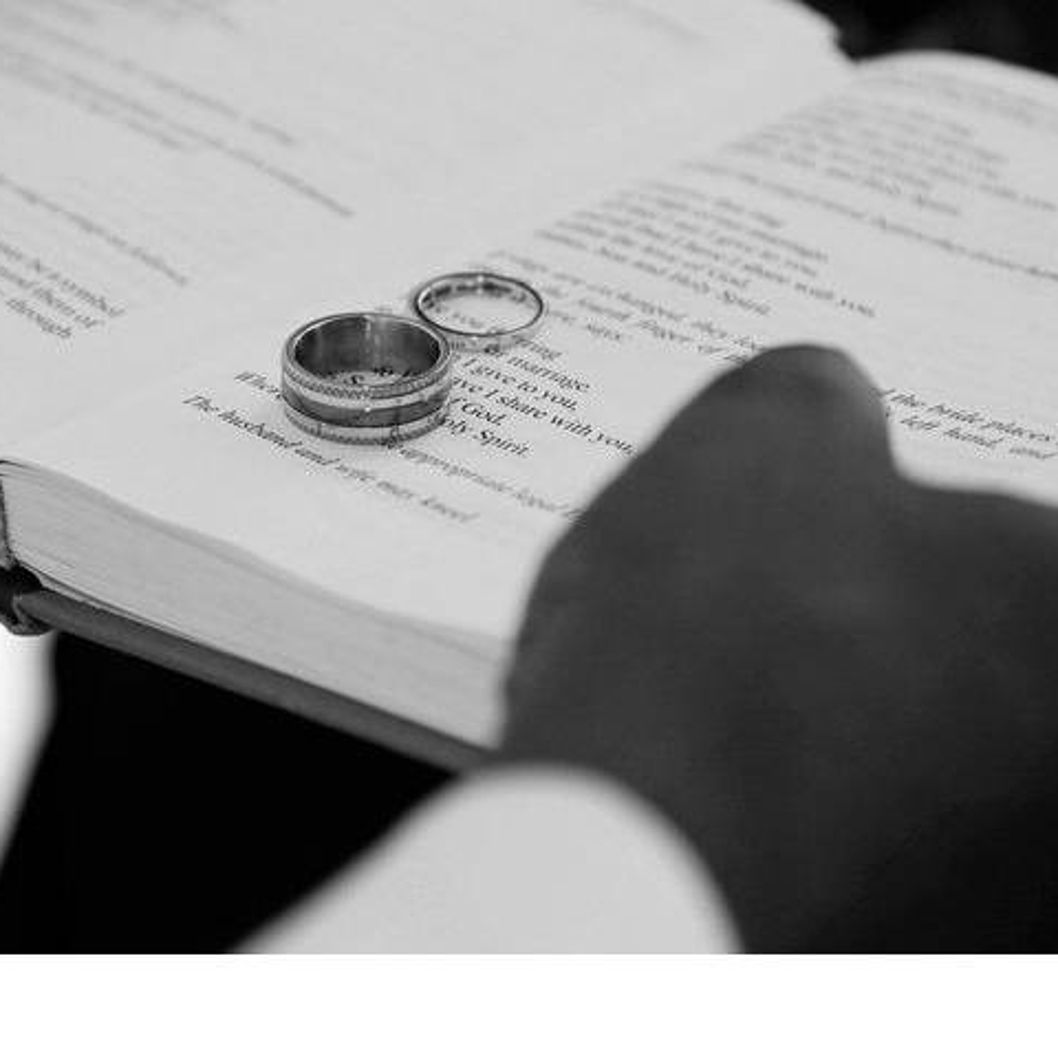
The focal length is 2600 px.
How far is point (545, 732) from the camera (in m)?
0.261
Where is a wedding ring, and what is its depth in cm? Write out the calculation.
Pixel: (366, 378)
Endpoints: (283, 378), (450, 378)
Apparent span = 450 - 283 = 167 px
Actual span ≈ 2.2 cm
Distance from the camera = focal length · actual span / apparent span = 2600 · 2.2 / 167 = 34.3 cm
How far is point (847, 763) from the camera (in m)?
0.264
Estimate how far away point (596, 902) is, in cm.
23.8
